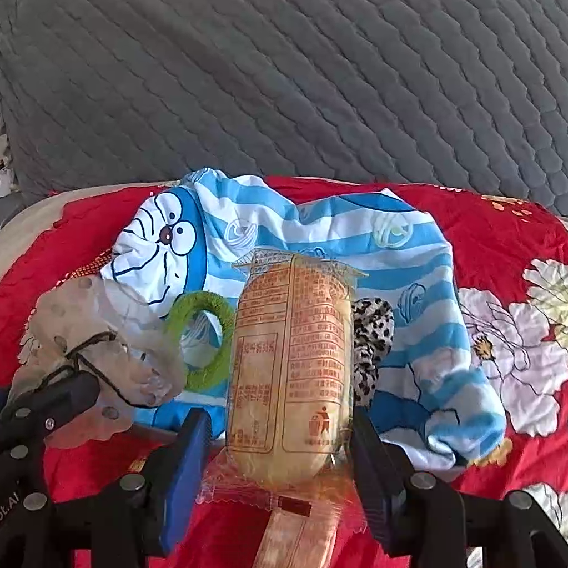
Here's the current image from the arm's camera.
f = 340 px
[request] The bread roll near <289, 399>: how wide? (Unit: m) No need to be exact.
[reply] I'd estimate 0.04 m.
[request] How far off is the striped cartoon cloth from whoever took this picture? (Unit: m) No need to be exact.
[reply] Looks like 0.20 m.
